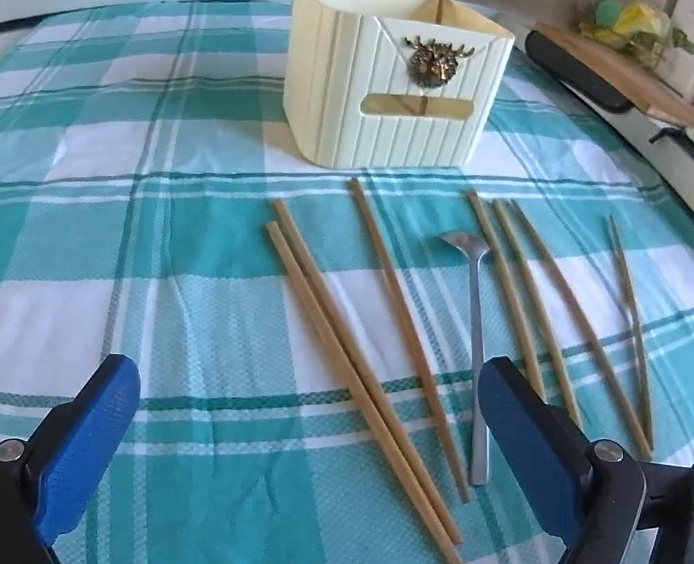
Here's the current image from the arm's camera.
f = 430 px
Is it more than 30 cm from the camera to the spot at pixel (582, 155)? Yes.
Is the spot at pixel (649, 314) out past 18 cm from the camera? Yes.
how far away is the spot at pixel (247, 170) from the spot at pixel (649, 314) 34.0 cm.
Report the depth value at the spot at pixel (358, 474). 18.1 cm.
